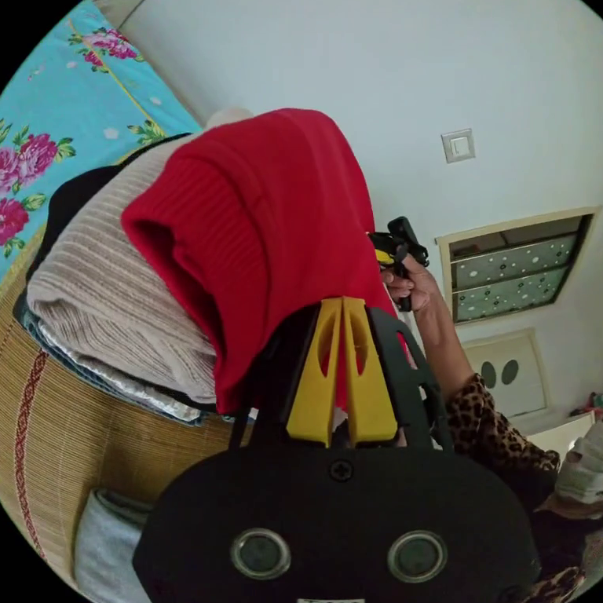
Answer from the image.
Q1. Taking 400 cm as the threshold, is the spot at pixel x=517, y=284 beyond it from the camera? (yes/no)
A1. No

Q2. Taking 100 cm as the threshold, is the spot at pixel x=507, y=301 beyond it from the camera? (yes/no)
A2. Yes

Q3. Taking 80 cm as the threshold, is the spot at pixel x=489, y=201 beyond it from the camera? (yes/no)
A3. Yes

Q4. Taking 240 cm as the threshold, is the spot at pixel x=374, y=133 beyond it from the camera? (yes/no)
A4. No

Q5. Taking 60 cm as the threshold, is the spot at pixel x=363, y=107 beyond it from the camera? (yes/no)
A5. Yes

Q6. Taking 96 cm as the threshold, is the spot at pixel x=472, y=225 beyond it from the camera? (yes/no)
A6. Yes

